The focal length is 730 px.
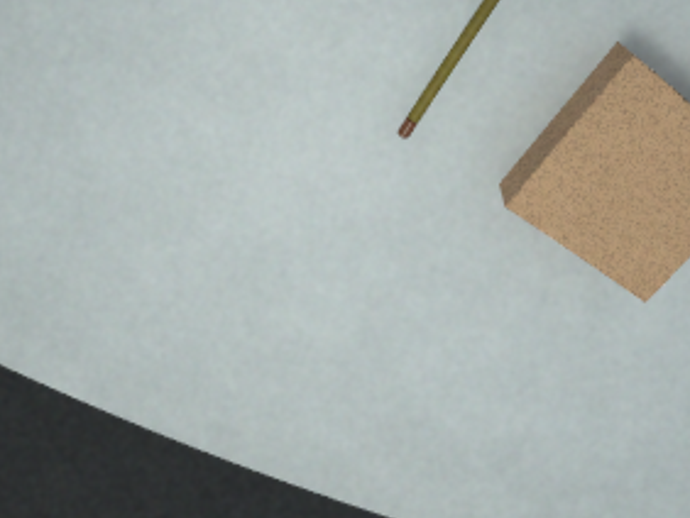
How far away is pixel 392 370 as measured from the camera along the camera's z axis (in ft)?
1.59

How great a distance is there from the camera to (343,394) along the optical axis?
500 millimetres

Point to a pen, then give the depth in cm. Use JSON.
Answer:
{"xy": [458, 52], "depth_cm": 36.7}

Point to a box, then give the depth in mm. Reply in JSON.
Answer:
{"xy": [630, 174], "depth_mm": 366}

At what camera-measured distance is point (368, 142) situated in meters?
0.41

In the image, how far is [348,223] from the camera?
0.43 m

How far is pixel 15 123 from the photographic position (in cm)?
41.5
